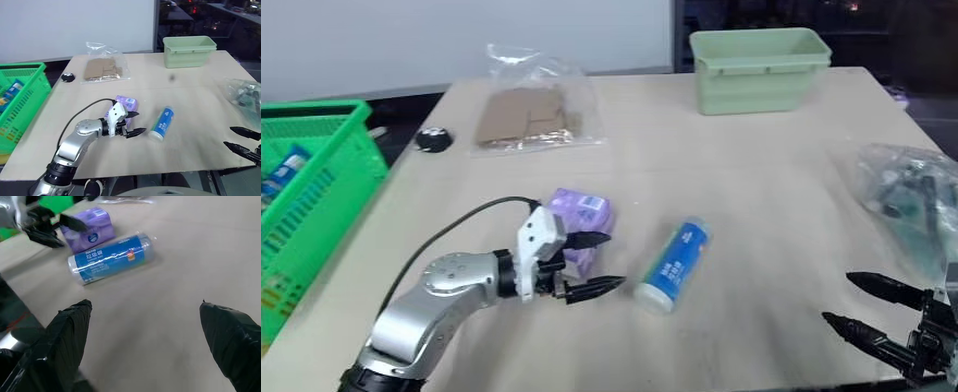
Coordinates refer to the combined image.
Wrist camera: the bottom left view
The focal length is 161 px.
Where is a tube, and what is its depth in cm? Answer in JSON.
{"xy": [110, 257], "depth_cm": 27.4}
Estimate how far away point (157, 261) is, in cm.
30.2
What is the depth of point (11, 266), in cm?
44.3
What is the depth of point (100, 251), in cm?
27.8
